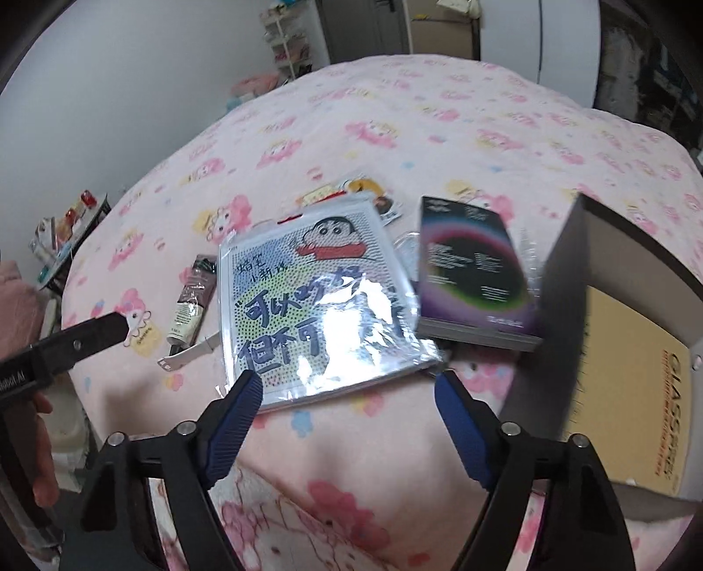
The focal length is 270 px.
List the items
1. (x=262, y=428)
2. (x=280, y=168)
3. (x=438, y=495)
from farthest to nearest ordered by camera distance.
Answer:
(x=280, y=168) > (x=262, y=428) > (x=438, y=495)

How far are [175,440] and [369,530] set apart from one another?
0.181 m

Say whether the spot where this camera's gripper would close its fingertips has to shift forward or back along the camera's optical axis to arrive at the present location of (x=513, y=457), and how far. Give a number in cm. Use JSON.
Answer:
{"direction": "back", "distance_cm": 7.2}

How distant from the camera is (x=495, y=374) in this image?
205mm

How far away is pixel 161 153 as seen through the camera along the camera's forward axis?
1.336 meters

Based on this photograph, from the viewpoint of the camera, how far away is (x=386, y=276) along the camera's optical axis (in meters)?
0.226

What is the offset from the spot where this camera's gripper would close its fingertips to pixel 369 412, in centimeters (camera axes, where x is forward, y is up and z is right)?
(7.8, -5.3, 1.6)

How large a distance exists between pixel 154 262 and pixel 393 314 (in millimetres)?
339

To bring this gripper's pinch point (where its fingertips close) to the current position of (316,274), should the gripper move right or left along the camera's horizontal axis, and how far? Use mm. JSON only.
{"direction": "left", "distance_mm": 29}

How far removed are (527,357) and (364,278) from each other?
0.514 feet

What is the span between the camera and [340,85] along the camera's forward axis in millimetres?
620

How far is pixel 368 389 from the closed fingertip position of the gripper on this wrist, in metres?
0.096

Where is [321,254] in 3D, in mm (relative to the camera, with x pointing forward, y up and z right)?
(241, 42, -23)

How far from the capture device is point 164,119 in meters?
1.214

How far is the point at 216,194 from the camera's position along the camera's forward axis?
15.01 inches

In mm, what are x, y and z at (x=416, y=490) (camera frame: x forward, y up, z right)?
(169, -147, 53)

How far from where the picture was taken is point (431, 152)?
0.374m

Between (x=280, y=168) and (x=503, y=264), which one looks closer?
(x=503, y=264)

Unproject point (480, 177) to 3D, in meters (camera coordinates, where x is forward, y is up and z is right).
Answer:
(0.333, 0.181, 0.193)

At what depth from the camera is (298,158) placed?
381 mm

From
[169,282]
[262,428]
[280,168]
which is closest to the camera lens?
[262,428]

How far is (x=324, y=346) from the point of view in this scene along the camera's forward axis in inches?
8.16

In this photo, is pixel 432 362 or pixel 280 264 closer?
pixel 432 362

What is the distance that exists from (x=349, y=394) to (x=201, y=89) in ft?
7.234

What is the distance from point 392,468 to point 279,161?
0.438 metres

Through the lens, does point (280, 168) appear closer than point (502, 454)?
No

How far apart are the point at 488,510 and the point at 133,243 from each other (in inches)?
20.85
